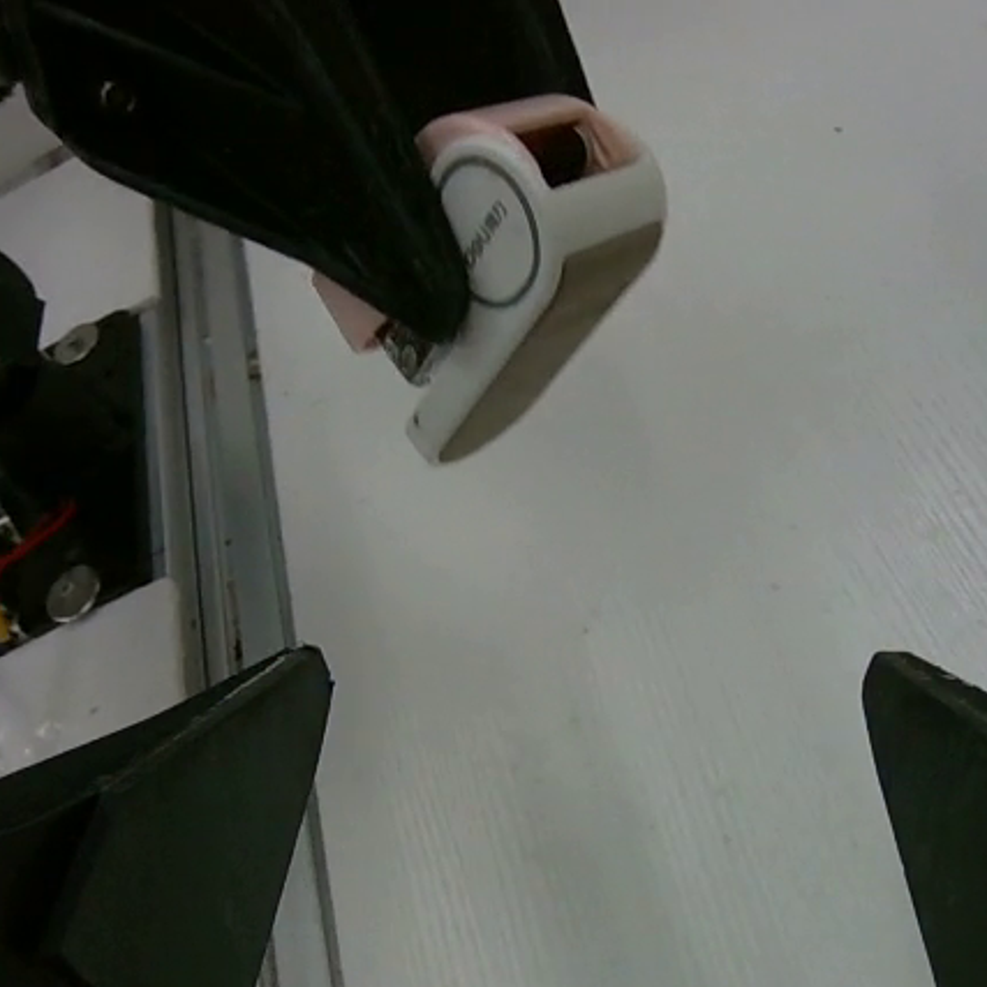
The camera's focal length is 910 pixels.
<question>How far does the TCP still need to travel forward to reach the level of the label seen at column 493, row 220? Roughly is fine. Tell me briefly.</question>
<answer>Around 4 cm to go.</answer>
<question>Left or right: where is the label seen at column 493, row 220 relative to the jaws? Tell me briefly.</question>
<answer>From what I can see, left.</answer>
